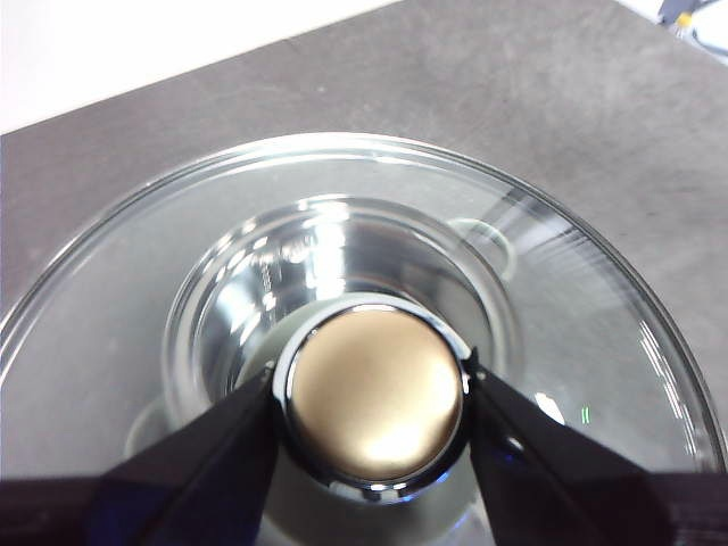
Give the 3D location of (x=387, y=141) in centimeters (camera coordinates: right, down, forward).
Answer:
(0.6, -5.5, 21.6)

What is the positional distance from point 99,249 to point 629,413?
0.46 meters

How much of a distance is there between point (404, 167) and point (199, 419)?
146 millimetres

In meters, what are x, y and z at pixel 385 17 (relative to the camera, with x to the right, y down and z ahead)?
(0.021, -0.421, 0.852)

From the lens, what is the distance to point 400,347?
0.366 feet

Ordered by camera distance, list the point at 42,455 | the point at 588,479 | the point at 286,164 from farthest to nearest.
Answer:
the point at 42,455
the point at 286,164
the point at 588,479

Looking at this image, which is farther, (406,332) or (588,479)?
(406,332)

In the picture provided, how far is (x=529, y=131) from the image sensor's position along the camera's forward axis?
70.7 centimetres

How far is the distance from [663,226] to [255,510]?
0.64m

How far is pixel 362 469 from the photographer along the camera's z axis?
100 millimetres

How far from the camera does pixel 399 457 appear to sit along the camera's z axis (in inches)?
3.99

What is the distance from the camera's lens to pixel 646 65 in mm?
814

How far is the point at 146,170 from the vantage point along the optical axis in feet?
2.04

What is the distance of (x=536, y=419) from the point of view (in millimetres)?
98

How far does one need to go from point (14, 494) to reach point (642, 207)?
69.4 cm

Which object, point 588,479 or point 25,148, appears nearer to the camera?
point 588,479

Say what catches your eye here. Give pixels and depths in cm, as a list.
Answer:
- knob (374, 407): 10.5 cm

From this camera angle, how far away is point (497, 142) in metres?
0.69
